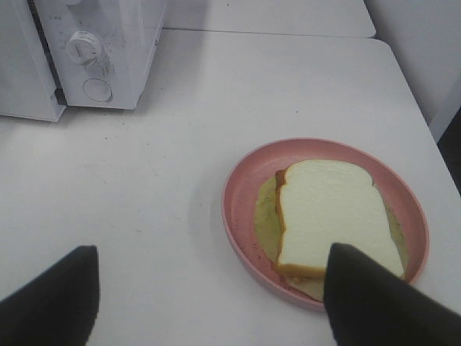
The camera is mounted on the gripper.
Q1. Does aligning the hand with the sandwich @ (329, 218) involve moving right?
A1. yes

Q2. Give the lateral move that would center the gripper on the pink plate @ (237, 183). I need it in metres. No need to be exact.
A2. right by 0.04

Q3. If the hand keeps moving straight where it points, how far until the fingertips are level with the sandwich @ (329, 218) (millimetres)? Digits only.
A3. 228

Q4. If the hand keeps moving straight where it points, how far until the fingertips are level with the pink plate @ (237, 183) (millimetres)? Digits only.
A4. 306

